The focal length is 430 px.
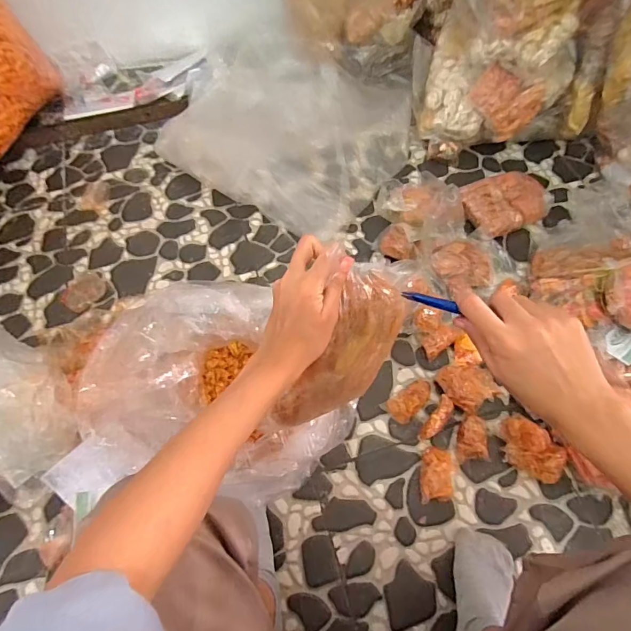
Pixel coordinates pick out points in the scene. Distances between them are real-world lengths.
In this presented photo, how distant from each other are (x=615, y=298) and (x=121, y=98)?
1.221m

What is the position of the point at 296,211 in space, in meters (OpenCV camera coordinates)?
(-0.042, -0.229, 0.945)

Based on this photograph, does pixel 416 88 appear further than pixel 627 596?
Yes

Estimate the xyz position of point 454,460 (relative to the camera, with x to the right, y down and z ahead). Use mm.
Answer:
(231, 242, 712)

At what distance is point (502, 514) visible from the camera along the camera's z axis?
67.1 centimetres

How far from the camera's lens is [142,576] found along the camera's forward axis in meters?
0.254

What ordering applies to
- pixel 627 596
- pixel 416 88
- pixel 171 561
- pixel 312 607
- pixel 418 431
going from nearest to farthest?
pixel 171 561
pixel 627 596
pixel 312 607
pixel 418 431
pixel 416 88

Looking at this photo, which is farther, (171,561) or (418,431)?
(418,431)

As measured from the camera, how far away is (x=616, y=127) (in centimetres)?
89.6

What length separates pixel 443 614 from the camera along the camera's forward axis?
23.93 inches

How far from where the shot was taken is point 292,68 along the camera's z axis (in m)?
1.045

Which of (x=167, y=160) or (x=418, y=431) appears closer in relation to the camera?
(x=418, y=431)

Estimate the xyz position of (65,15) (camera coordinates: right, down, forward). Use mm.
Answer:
(-650, -781, 1113)

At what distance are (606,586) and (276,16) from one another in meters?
1.237

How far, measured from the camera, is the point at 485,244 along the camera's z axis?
884 millimetres

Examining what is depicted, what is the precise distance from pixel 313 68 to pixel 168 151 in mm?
409

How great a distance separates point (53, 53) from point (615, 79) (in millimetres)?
1384

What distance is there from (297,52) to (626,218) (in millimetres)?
858

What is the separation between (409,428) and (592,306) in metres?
0.374

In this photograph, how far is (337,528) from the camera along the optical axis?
673 mm

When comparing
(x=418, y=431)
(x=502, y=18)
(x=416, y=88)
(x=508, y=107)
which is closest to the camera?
(x=418, y=431)

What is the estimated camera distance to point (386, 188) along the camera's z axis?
84.7 cm

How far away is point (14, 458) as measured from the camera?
0.638 metres
